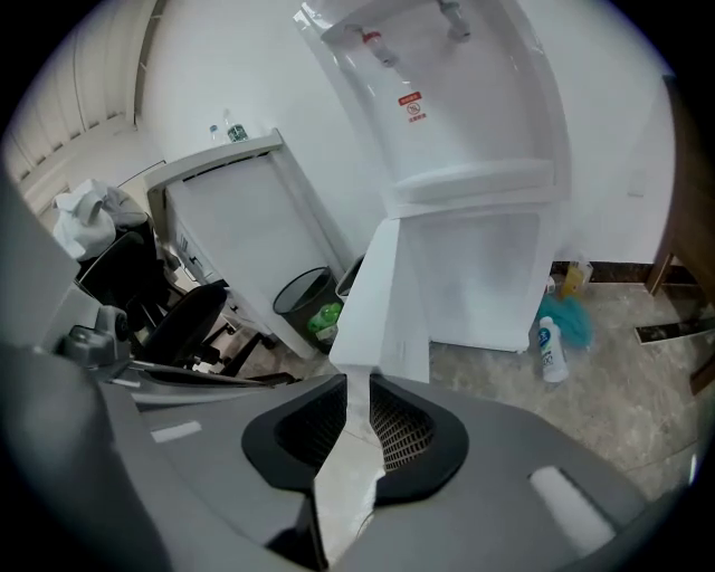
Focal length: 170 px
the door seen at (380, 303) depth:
14.3 cm.
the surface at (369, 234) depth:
62.0 cm.
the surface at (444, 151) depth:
19.0 cm.
